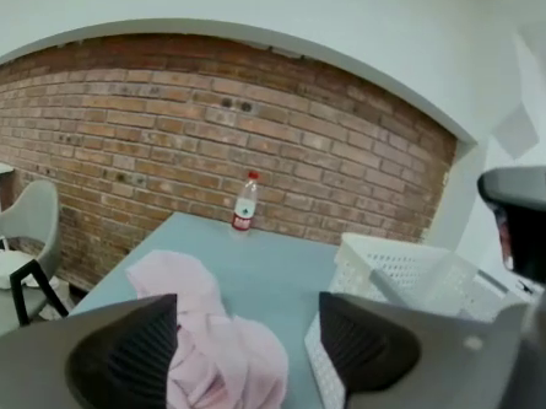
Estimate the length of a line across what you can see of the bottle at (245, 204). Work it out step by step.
Real size ≈ 20.1 cm
Edges: (239, 231), (254, 171)
Size in pixels = √((254 − 239)² + (231 − 171)²) = 62 px
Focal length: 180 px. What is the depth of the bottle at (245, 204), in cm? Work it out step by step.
Distance = focal length × real size ÷ size in pixels = 180 × 20.1 ÷ 62 = 58.4 cm
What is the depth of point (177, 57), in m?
0.562
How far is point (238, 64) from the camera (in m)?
0.575
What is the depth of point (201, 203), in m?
0.716
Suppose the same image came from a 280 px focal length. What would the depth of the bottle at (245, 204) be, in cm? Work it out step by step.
Distance = focal length × real size ÷ size in pixels = 280 × 20.1 ÷ 62 = 90.8 cm
